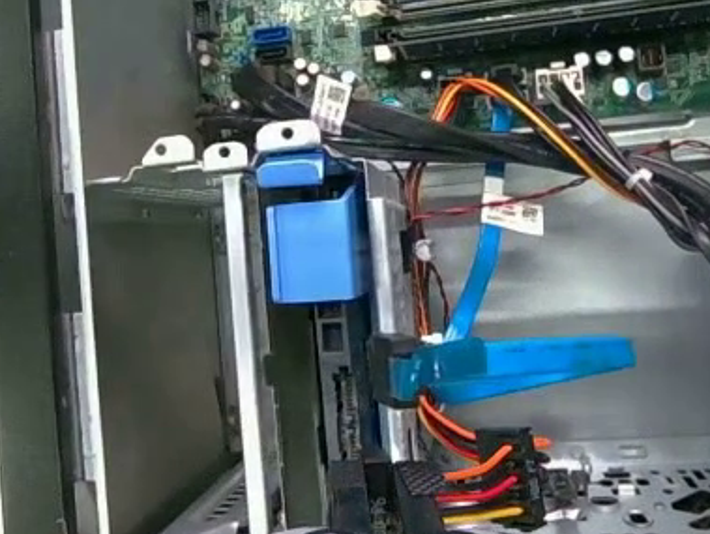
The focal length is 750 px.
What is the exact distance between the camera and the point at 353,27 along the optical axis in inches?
13.00

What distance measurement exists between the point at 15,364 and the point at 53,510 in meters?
0.039

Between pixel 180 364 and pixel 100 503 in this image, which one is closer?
pixel 100 503

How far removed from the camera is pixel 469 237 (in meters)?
0.343

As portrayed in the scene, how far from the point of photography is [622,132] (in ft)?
1.040

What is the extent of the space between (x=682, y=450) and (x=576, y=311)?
7.4 cm

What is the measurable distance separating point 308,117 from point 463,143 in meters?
0.058

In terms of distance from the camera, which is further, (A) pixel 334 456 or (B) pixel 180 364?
(B) pixel 180 364

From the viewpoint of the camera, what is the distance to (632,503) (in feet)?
0.950

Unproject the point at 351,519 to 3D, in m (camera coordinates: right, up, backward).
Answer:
(-0.001, -0.044, -0.133)

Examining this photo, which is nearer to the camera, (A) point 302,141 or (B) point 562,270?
(A) point 302,141

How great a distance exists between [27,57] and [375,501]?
141 mm

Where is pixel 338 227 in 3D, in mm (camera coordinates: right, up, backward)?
(-5, 10, -194)

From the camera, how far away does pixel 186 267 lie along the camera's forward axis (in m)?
0.324

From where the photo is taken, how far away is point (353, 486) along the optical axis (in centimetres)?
15.0

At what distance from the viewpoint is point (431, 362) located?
0.151 metres

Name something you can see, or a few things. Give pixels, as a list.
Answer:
- flat blue data wire [525, 360]

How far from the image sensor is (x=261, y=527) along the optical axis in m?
0.204
